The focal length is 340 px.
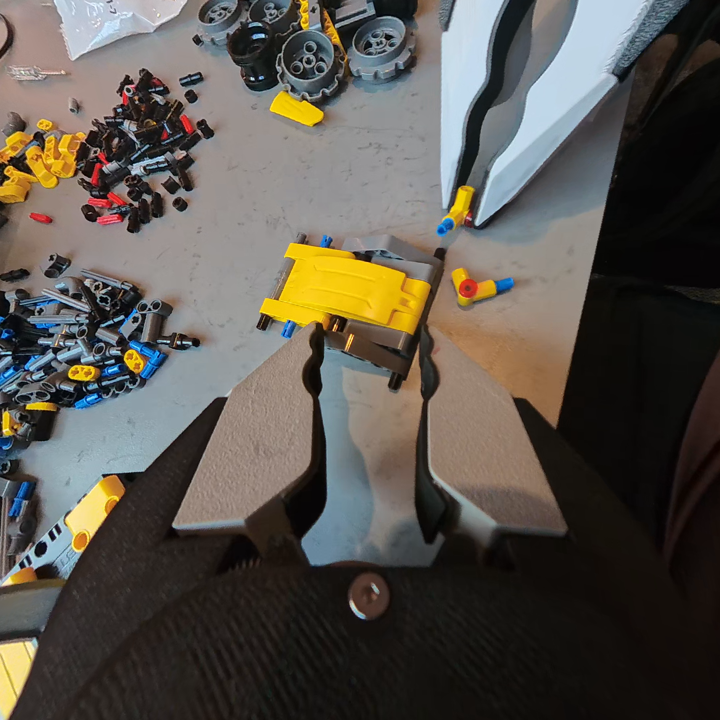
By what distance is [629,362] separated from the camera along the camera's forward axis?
0.21m

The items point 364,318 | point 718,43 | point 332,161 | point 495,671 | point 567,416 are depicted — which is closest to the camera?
point 495,671

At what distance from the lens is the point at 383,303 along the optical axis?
5.54 inches

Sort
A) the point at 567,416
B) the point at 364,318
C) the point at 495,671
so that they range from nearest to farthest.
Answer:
the point at 495,671 → the point at 364,318 → the point at 567,416

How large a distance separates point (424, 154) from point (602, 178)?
86 millimetres

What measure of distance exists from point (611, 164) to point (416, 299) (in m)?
0.11

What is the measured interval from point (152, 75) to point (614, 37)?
0.925 ft

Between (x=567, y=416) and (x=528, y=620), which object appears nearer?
(x=528, y=620)

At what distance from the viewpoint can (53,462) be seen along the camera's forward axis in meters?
0.18

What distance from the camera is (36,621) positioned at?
11.9cm

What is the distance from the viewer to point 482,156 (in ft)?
0.56

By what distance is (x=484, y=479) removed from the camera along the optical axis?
70 millimetres

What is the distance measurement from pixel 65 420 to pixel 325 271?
0.16 metres

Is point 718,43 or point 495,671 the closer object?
point 495,671

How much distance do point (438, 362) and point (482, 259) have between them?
77 mm

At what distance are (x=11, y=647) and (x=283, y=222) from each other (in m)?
0.21

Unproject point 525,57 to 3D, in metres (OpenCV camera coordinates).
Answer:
(0.077, -0.141, 0.153)

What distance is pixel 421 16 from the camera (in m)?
0.21

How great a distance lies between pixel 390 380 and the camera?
146 mm

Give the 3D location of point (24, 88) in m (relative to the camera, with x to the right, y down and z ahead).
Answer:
(-0.274, -0.224, 0.290)

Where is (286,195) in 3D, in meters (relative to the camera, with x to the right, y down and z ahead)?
(-0.041, -0.094, 0.195)

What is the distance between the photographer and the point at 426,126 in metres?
0.18
